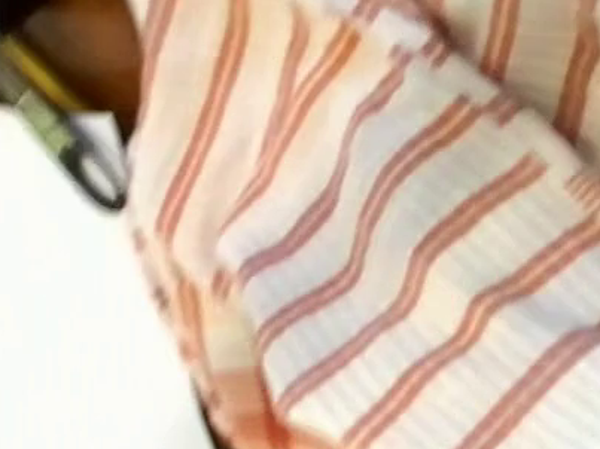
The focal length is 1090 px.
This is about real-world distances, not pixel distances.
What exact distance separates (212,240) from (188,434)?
0.130 metres

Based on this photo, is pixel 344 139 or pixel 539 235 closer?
pixel 539 235

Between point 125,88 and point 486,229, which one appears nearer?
point 486,229

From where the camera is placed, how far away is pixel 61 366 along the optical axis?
0.557 m

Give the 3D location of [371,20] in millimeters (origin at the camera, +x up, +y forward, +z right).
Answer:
(67, 366, 24)

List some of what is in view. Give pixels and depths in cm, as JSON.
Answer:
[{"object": "red-striped towel", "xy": [487, 262], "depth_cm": 33.7}]

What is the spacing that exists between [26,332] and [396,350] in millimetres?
262

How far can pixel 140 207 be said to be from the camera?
47.4 centimetres

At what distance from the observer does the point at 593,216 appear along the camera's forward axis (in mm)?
331

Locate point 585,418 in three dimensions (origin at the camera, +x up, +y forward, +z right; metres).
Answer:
(-0.058, 0.317, 0.085)

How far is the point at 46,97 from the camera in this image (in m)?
0.493

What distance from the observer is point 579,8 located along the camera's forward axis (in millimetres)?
330

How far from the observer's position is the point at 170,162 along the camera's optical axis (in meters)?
0.461

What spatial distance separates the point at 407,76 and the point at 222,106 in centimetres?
10.3

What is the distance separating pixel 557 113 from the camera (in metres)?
0.355

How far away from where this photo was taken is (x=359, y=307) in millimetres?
375

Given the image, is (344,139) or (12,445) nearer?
(344,139)

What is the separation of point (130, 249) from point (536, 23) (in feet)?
0.730
